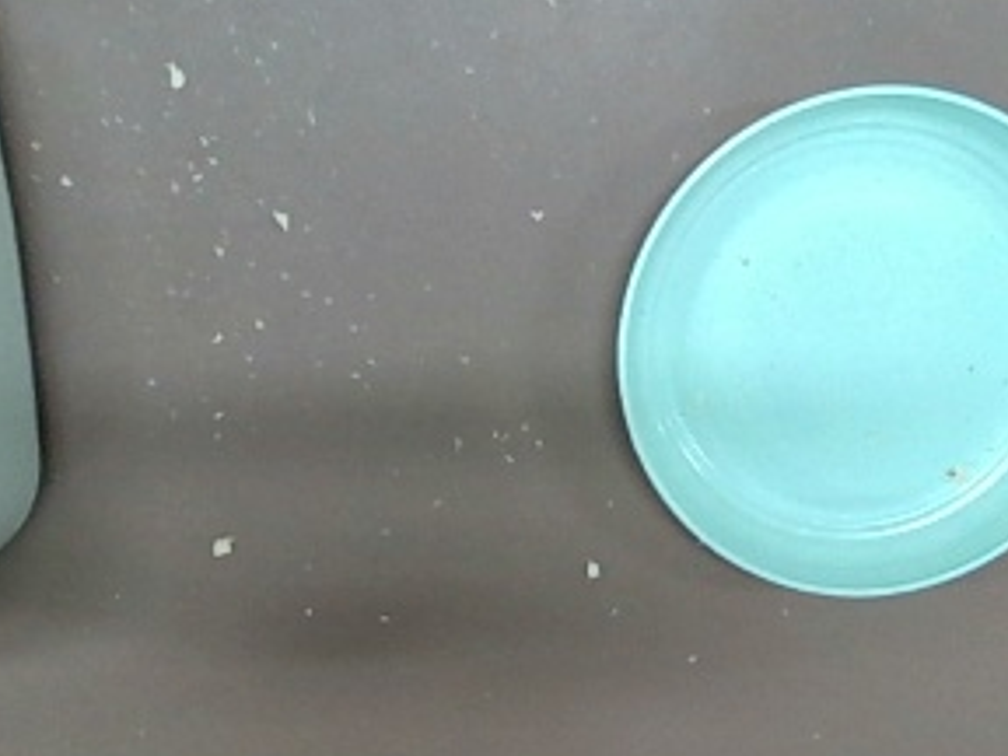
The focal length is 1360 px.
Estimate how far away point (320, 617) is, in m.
0.562
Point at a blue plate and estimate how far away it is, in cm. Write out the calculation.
Location: (880, 309)
Endpoints: (875, 89), (875, 593)
Size in pixels = 593 - 89 = 504 px
Real size: about 19.9 cm
Depth = focal length * real size / size in pixels = 1360 * 19.9 / 504 = 53.7 cm
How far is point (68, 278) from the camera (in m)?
0.525
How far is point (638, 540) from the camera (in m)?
0.560
